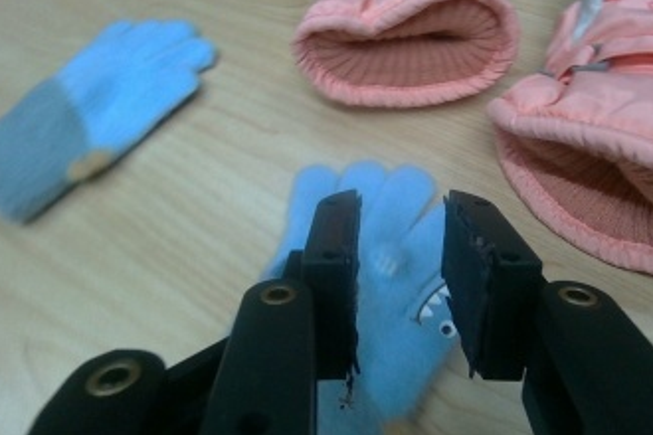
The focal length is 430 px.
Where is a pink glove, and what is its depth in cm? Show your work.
Pixel: (404, 44)
Endpoints: (295, 39), (517, 39)
Apparent size = 517 - 295 = 222 px
True size ~ 9.6 cm
Distance from the camera = focal length * true size / apparent size = 430 * 9.6 / 222 = 18.6 cm
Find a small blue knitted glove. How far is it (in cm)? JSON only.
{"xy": [404, 327], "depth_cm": 14.7}
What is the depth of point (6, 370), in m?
0.153
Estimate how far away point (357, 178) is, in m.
0.188
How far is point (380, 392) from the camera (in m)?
0.140
